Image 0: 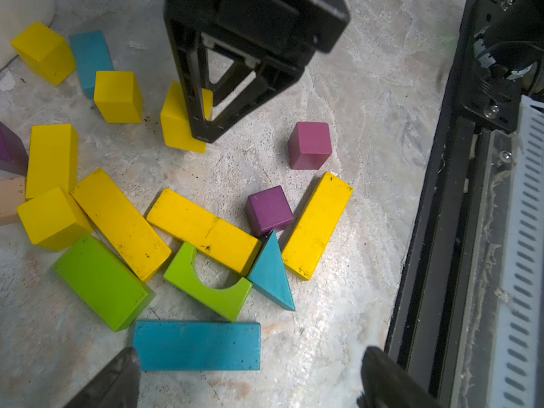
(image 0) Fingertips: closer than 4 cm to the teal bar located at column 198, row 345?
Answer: No
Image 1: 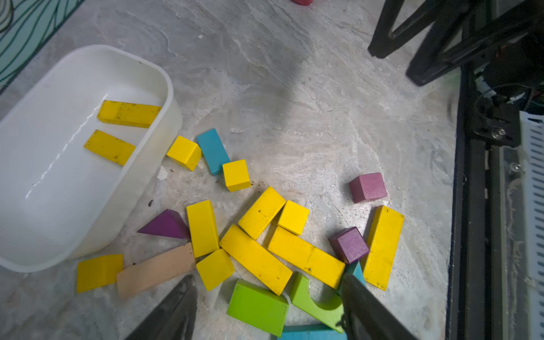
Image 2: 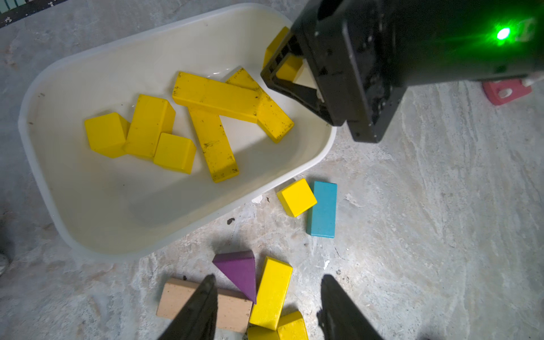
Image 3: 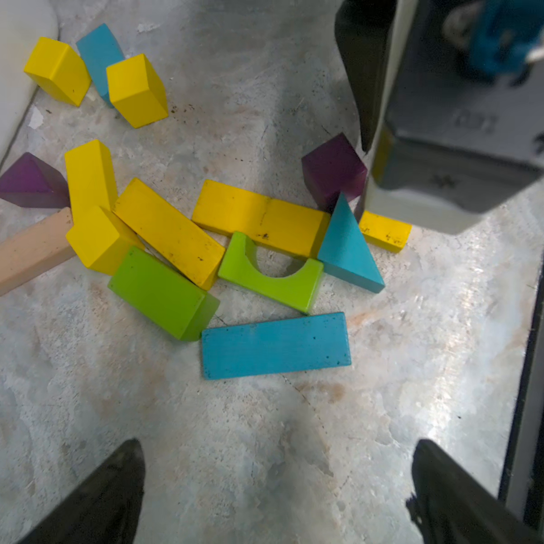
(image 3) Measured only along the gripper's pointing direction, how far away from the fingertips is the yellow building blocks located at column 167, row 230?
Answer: That'd be 13.6 cm.
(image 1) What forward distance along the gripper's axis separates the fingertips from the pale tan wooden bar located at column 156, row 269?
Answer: 8.8 cm or so.
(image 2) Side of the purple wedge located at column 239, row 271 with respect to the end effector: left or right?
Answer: I'm going with left.
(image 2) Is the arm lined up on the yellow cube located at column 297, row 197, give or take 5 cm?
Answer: Yes
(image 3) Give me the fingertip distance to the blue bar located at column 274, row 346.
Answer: 9.0 cm from the fingertips.
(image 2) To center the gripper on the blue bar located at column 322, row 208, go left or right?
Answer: Right, no doubt.
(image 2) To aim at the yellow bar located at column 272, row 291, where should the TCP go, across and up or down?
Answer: Adjust 0.4 cm right and 10.6 cm down.
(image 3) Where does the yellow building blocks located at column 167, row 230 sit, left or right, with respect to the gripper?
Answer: Looks like left.
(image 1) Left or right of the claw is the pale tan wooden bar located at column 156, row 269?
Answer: Hmm, left.
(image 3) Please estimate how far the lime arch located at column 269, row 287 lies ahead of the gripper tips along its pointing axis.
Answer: The lime arch located at column 269, row 287: 9.3 cm.
